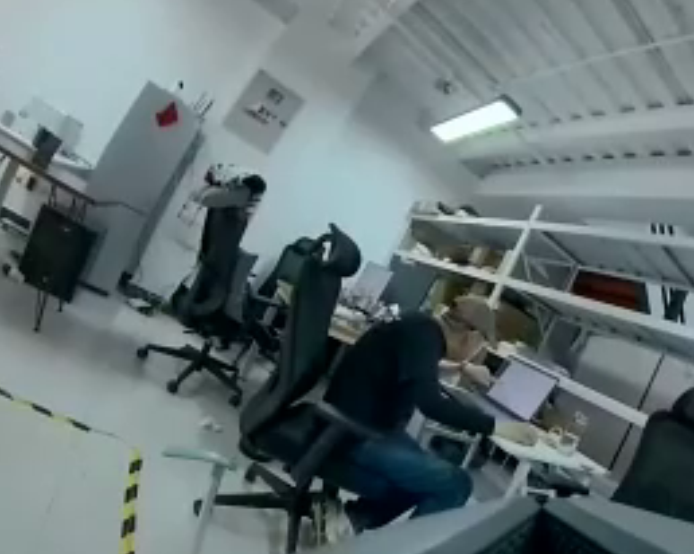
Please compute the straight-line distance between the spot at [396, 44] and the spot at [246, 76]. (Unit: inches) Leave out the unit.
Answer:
52.3
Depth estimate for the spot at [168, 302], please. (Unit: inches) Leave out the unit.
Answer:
143.2
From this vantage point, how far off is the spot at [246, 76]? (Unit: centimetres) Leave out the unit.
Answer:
366.0
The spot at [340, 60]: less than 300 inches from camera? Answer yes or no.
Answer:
yes
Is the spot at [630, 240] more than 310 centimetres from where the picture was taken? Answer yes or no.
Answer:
no
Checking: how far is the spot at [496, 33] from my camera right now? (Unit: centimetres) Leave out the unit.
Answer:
257.8
